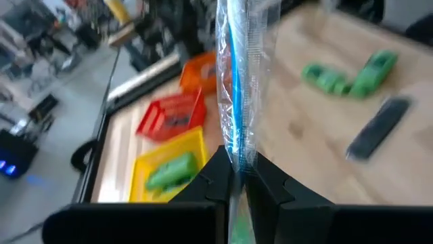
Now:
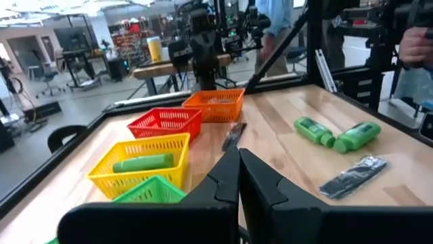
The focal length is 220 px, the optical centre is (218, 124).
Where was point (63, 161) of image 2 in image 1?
[95, 179]
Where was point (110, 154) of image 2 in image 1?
[137, 173]
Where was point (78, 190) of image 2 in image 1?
hidden
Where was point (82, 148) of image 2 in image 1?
[104, 160]
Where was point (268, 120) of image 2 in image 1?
[271, 73]
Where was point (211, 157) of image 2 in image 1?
hidden
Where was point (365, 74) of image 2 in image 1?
out of view
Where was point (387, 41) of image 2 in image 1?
out of view
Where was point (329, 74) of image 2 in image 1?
out of view
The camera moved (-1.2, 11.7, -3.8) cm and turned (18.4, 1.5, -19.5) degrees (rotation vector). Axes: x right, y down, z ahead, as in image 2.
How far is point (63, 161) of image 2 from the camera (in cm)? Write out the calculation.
Match in image 1: (95, 179)
Lens distortion: small
Corrected for the turn = (95, 179) rotated by (-18.4, -1.5, 19.5) degrees = (48, 209)
Disparity in y = 209 - 161 = 48 px
Pixels from centre = 209 - 124 = 85 px
Depth = (focal length * move down - pixels from centre * move ahead) / disparity = (220 * 11.7 - 85 * (-3.8)) / 48 = (2574 - (-323)) / 48 = 2897 / 48 = 60.4 cm
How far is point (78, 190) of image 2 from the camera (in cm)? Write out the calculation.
Match in image 1: hidden, so can't triangulate
Depth ≈ 46.9 cm
